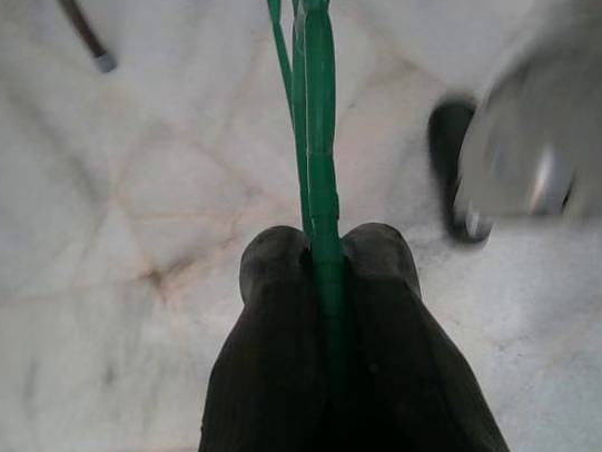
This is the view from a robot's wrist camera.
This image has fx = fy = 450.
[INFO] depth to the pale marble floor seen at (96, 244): 75 cm
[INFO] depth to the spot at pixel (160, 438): 78 cm
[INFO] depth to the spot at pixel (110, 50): 66 cm
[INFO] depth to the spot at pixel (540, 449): 64 cm
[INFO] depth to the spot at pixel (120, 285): 75 cm
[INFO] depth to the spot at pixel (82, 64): 68 cm
